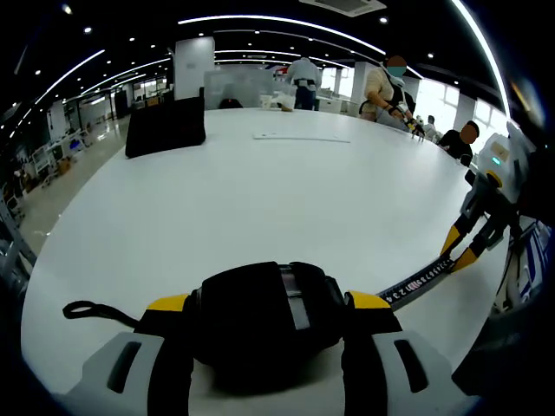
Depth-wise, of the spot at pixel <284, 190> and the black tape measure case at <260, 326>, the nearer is the black tape measure case at <260, 326>.
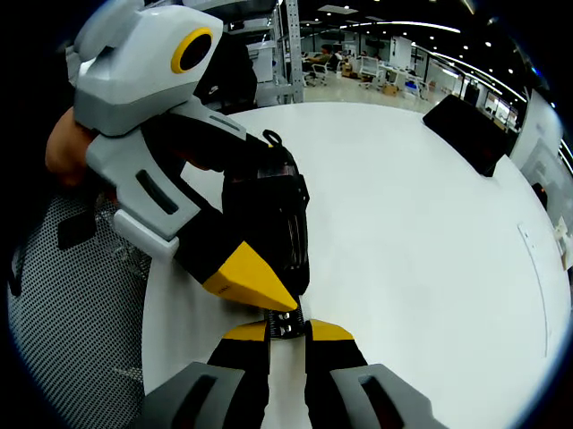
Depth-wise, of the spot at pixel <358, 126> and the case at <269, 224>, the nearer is the case at <269, 224>.
